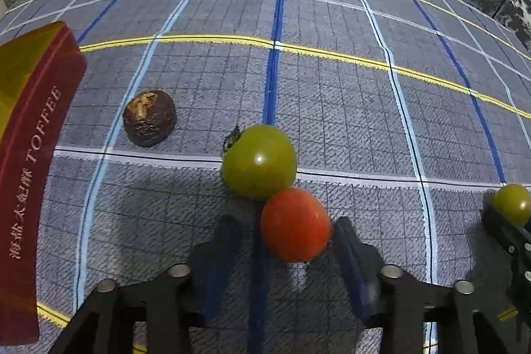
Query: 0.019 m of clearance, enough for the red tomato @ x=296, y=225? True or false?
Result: false
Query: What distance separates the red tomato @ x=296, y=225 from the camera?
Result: around 0.102 m
